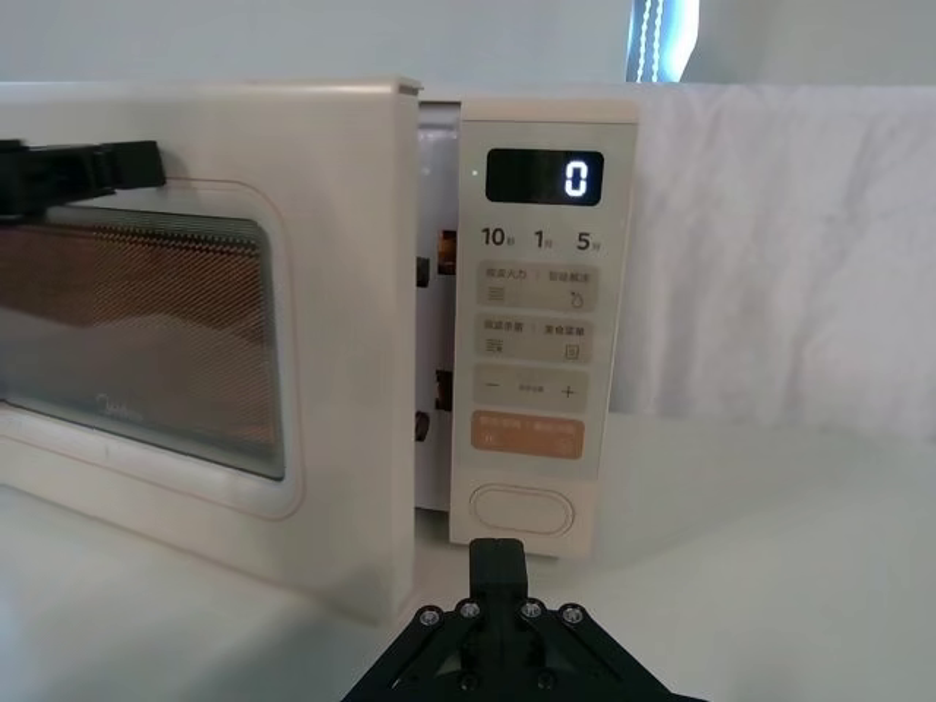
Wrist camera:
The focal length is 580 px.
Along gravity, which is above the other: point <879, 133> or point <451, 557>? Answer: point <879, 133>
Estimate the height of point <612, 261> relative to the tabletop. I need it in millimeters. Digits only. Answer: 181
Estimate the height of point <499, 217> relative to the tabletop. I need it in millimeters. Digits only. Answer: 197
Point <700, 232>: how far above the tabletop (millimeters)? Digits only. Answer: 157
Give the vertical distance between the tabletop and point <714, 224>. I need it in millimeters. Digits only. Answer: 165
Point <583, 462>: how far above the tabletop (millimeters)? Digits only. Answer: 75
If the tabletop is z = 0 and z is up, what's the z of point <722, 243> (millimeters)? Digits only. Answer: 148
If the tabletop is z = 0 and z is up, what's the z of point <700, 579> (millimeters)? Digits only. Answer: 0
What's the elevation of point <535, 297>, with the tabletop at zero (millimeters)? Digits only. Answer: 160
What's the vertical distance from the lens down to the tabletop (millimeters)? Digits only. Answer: 230
